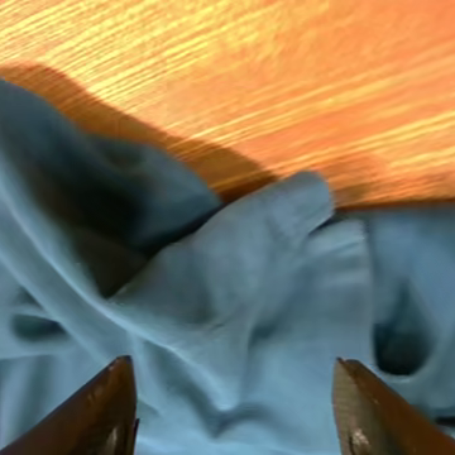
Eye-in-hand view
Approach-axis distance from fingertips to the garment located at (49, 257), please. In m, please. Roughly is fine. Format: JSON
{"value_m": 0.11}
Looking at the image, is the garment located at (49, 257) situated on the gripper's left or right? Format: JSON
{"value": "left"}
